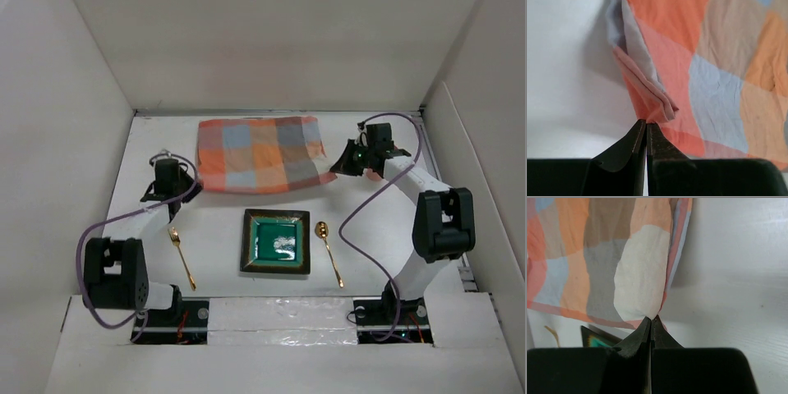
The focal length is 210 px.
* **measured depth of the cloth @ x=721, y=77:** 27.9 cm
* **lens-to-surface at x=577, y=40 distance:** 17.4 cm
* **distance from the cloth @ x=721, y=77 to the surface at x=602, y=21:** 17.1 cm
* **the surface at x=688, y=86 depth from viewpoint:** 24.8 cm
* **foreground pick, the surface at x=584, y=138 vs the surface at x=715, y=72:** the surface at x=584, y=138
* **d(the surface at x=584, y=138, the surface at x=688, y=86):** 13.0 cm
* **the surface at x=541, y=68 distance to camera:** 16.3 cm
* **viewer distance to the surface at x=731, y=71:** 28.9 cm
